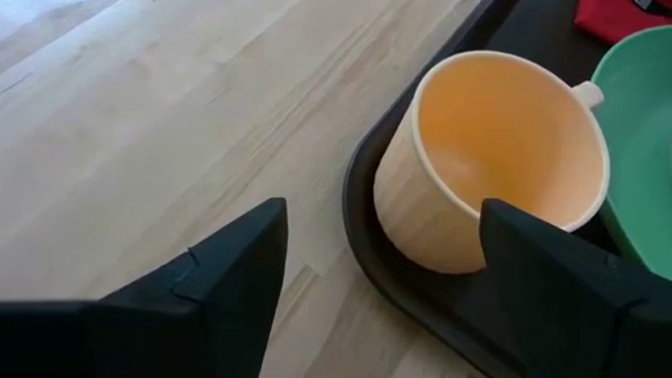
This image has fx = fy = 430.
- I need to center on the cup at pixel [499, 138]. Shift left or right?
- right
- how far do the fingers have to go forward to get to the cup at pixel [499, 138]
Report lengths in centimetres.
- 12.2 cm
